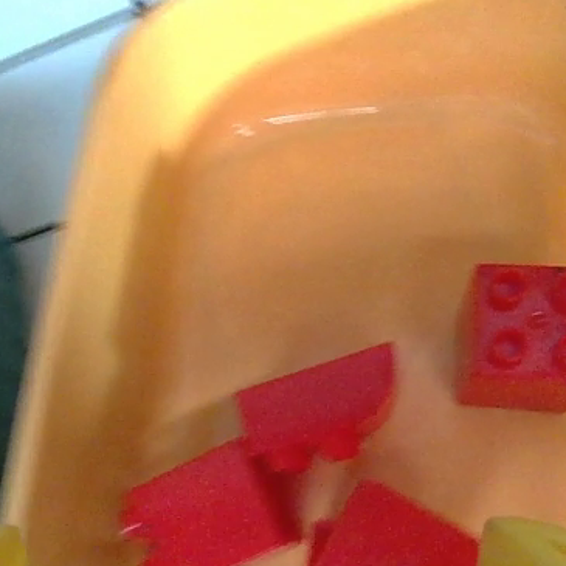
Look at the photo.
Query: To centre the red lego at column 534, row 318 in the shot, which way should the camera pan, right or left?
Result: right
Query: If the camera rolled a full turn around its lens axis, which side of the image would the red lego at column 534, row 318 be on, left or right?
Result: right
